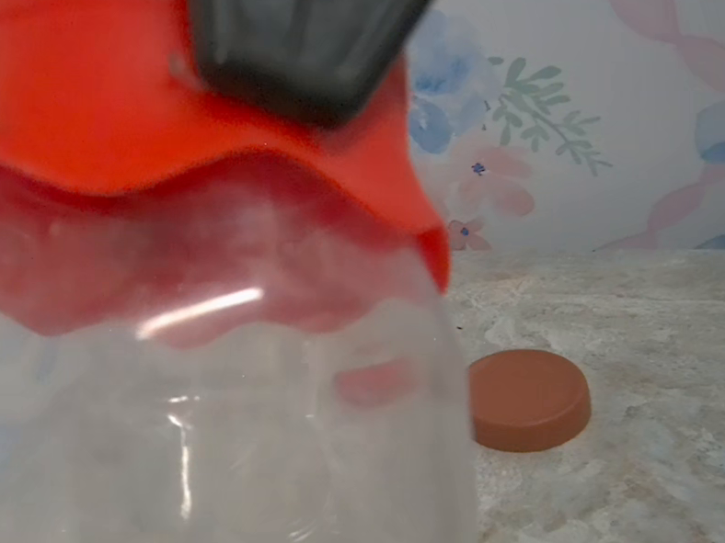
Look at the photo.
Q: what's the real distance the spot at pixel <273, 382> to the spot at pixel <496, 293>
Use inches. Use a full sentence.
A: The 3D distance between the spot at pixel <273, 382> and the spot at pixel <496, 293> comes to 22 in.
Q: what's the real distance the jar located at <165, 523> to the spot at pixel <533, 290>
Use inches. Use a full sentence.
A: The 3D distance between the jar located at <165, 523> and the spot at pixel <533, 290> comes to 23 in.
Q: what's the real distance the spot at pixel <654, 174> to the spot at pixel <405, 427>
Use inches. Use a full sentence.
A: The 3D distance between the spot at pixel <654, 174> and the spot at pixel <405, 427> comes to 25 in.
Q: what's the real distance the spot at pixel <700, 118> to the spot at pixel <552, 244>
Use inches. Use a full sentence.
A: The 3D distance between the spot at pixel <700, 118> and the spot at pixel <552, 244> comes to 6 in.
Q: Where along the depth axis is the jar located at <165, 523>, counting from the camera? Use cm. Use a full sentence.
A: Measured from the camera, the jar located at <165, 523> is 5 cm away.
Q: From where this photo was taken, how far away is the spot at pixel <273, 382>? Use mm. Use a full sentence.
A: The distance from the camera to the spot at pixel <273, 382> is 63 mm.
